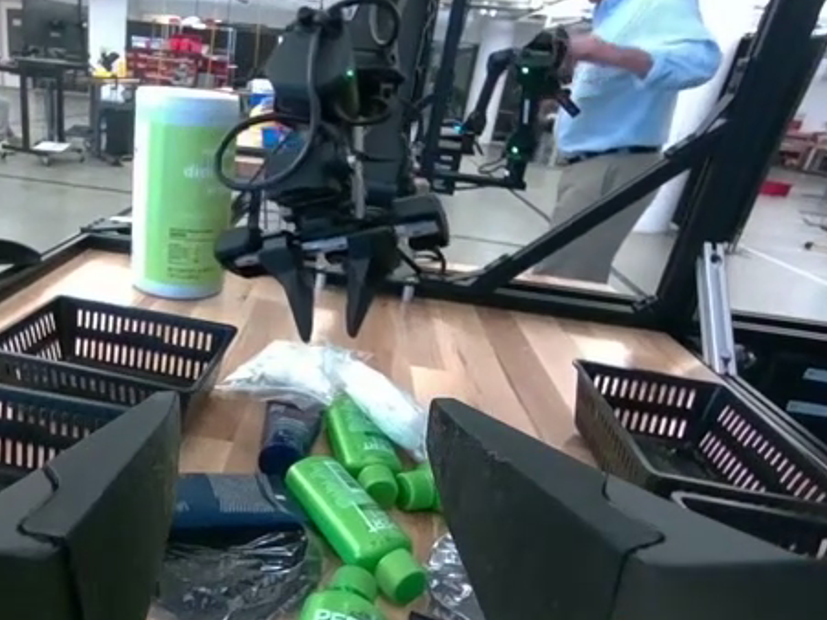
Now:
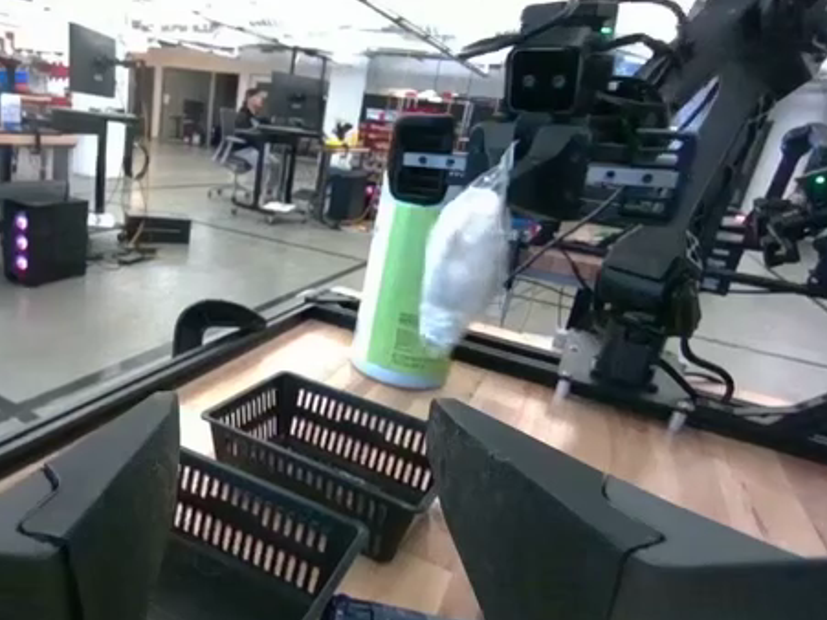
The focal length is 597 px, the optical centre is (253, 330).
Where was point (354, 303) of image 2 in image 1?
[129, 227]
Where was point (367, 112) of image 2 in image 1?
[133, 40]
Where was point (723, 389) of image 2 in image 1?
[439, 264]
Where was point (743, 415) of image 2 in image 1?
[452, 281]
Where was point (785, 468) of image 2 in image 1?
[480, 316]
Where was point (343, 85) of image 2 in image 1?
[103, 11]
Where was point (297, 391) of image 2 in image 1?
[76, 312]
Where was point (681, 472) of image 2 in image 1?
[411, 332]
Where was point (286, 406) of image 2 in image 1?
[67, 327]
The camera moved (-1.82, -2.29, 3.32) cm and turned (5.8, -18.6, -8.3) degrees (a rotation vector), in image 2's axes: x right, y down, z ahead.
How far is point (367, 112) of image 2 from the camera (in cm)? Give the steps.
Same point in image 1: (133, 40)
Lens distortion: small
Corrected for the turn = (133, 40) rotated by (-5.8, 18.6, 8.3) degrees = (366, 112)
Parallax in x = 366 - 367 = -1 px, too small to triangulate
Depth ≈ 484.0 cm
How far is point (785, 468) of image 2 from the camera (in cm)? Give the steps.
Same point in image 1: (480, 316)
Lens distortion: too large to triangulate
Depth ≈ 54.4 cm
